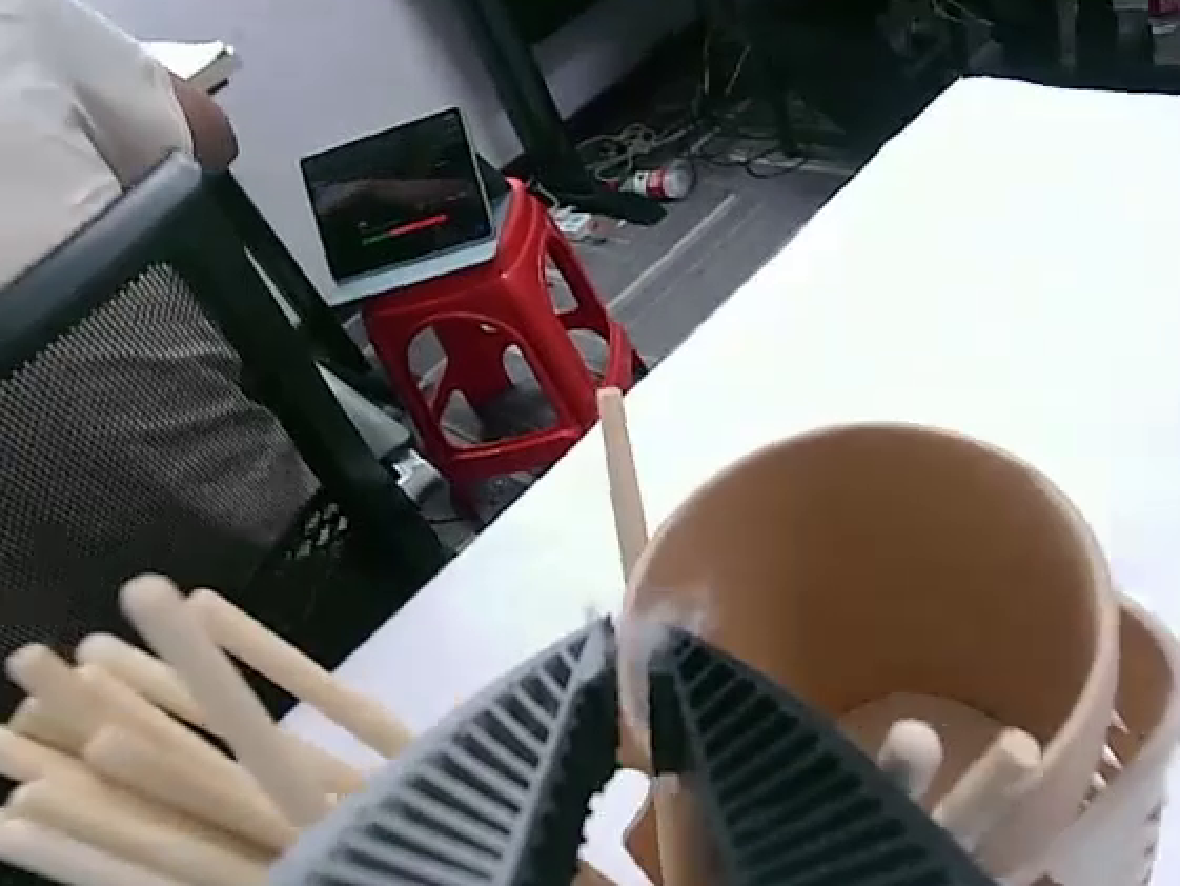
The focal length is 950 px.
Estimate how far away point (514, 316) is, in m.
1.333
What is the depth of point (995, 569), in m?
0.173
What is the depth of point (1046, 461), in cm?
37.7
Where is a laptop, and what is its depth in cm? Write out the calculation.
Pixel: (400, 203)
Opposite edges: (320, 232), (483, 180)
Size in the image = sqrt((483 - 320)**2 + (232 - 180)**2) = 171 px
Real size ~ 23.9 cm
Depth = focal length * real size / size in the image = 950 * 23.9 / 171 = 132.8 cm
